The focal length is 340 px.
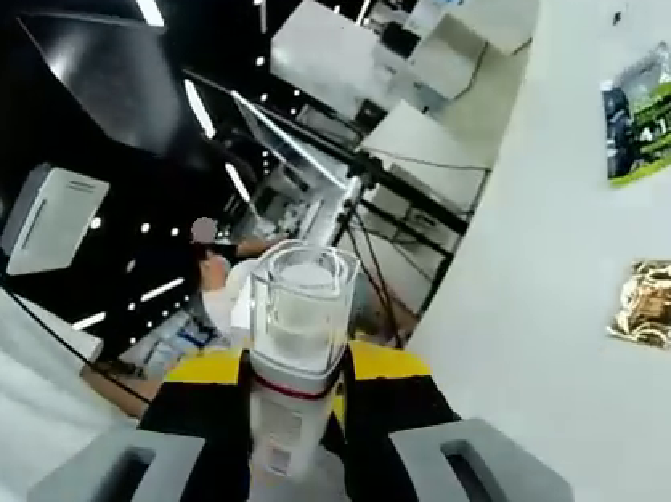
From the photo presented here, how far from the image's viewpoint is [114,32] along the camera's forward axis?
33.1 cm

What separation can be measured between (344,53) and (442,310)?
15.487 feet

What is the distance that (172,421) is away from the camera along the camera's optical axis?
66mm

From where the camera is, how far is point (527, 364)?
26.1 centimetres

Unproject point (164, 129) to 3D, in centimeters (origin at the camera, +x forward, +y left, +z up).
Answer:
(67.7, 39.5, 27.6)

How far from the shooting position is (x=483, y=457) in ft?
0.18

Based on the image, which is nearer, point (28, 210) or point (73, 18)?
point (73, 18)

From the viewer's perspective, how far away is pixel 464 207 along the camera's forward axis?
6.582 feet

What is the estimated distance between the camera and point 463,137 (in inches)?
109.18

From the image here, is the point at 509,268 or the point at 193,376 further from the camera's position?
the point at 509,268

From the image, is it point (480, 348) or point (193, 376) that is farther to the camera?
point (480, 348)

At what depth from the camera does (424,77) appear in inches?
133.89

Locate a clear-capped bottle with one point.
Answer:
[297, 334]

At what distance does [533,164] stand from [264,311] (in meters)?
0.44

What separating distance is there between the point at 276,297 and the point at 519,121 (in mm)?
560

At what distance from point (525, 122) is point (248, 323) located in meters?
0.50

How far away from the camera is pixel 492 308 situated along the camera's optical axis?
0.35 meters

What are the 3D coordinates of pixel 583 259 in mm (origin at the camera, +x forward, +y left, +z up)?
(255, -232, -18)
